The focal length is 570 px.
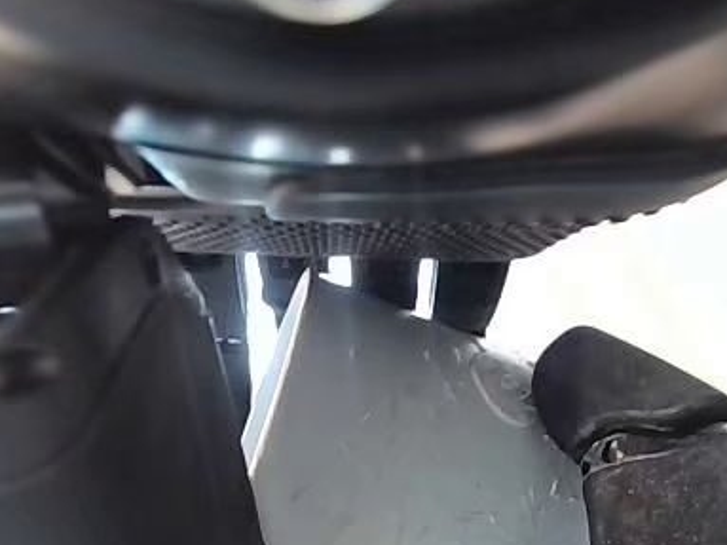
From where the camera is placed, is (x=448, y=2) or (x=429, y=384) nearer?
(x=448, y=2)

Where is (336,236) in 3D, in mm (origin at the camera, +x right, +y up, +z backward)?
(-3, 4, -71)

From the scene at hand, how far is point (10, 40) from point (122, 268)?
20 mm

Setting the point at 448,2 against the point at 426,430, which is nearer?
the point at 448,2

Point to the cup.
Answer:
(418, 523)

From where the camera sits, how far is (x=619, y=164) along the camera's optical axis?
6.0cm

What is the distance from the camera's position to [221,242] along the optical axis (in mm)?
75

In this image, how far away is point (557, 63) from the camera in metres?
0.052

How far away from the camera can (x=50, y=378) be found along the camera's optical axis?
0.157 ft

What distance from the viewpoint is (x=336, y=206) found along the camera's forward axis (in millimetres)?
62

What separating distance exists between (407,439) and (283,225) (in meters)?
0.038

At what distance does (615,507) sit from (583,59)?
0.062 meters

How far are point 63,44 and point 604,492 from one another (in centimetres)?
8.4

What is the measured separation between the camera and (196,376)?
0.063 metres

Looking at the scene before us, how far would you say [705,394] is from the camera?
0.265 ft

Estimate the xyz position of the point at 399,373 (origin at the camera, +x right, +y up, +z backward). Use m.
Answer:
(0.006, -0.016, -0.090)

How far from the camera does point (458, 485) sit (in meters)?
0.086

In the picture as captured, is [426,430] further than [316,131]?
Yes
